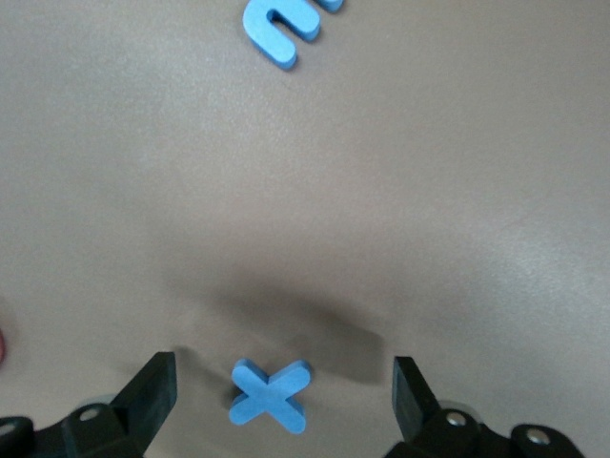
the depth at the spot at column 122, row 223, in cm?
14.7 cm
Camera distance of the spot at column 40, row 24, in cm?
13.9 cm
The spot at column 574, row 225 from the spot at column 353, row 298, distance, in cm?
9.4 cm
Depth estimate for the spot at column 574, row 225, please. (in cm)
14.8 cm
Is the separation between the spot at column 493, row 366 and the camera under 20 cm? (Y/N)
Y
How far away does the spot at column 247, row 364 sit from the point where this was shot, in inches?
5.9 in
